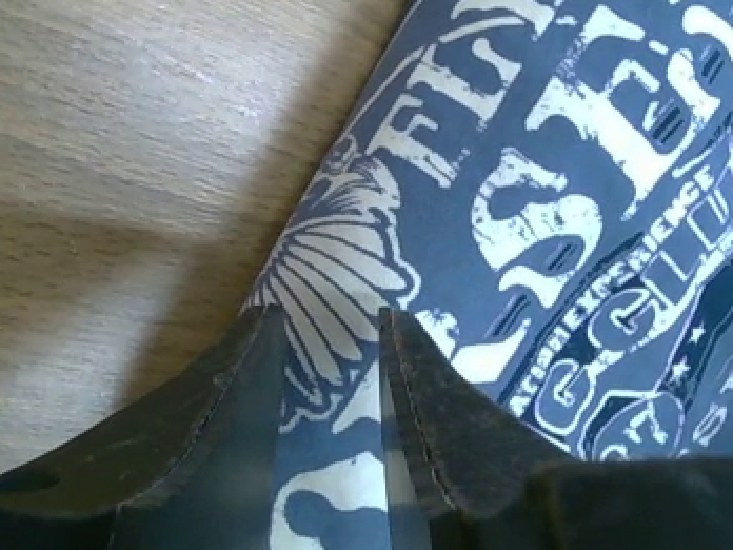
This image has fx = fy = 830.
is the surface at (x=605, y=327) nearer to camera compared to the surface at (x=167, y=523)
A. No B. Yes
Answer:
A
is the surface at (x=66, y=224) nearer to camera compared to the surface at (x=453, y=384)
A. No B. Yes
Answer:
A
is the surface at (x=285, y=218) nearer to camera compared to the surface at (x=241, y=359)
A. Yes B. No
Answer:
B
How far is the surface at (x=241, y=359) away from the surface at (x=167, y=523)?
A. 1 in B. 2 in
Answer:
B
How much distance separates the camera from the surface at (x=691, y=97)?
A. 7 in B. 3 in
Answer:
A
